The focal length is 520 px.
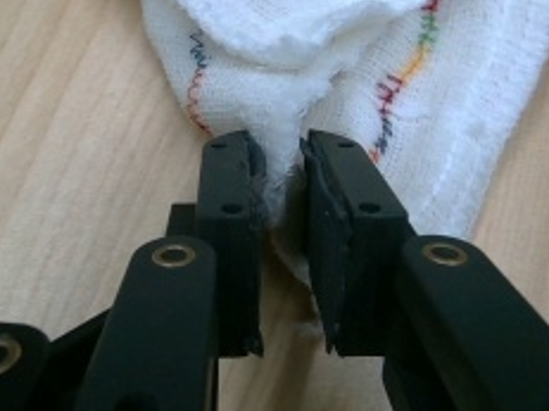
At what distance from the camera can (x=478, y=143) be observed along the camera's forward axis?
0.348ft

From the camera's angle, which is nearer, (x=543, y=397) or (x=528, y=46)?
(x=543, y=397)

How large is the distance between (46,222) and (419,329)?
83mm

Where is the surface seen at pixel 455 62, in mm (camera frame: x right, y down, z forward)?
(39, -31, 115)

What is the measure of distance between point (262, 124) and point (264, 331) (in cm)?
4.2

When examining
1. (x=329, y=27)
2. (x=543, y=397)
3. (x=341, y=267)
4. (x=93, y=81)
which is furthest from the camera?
(x=93, y=81)

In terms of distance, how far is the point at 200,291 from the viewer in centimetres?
6.6

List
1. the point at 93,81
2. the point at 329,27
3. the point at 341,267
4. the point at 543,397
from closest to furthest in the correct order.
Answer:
the point at 543,397 < the point at 341,267 < the point at 329,27 < the point at 93,81

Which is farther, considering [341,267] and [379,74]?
[379,74]

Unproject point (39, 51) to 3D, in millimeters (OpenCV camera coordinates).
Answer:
(-61, -40, 128)

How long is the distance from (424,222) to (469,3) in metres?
0.06

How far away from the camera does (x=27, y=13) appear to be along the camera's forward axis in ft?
0.43

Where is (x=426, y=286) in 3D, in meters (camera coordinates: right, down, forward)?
(0.019, 0.010, 0.067)

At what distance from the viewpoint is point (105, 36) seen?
0.428 ft

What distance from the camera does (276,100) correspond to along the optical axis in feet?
0.34

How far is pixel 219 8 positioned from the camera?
0.10 m

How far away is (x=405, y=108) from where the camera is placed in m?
0.11

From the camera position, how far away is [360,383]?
103 mm

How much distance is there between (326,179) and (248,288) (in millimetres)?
24

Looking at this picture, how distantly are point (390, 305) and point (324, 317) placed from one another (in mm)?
13

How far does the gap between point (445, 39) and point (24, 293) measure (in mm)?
108

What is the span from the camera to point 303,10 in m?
0.11

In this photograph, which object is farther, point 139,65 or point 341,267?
point 139,65
